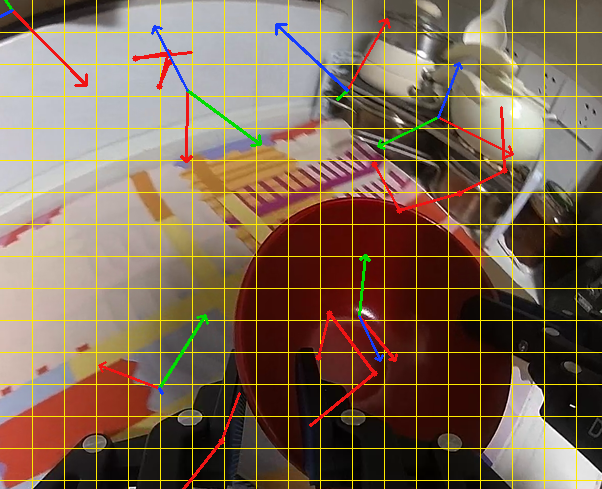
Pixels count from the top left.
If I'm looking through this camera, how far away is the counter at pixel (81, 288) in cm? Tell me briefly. Depth: 26.3 cm.
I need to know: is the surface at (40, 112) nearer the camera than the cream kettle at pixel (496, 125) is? yes
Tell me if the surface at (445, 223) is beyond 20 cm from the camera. yes
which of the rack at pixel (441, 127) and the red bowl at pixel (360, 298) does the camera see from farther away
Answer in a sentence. It would be the rack.
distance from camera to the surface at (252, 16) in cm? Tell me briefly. 35.6 cm.
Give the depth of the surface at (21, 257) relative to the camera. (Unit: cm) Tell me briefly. Approximately 25.9 cm.
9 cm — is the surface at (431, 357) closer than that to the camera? no
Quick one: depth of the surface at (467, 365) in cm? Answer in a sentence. It's 11.8 cm away.
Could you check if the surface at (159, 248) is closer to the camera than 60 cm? yes
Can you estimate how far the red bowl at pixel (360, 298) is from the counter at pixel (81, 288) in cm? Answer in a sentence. They're about 27.4 cm apart.
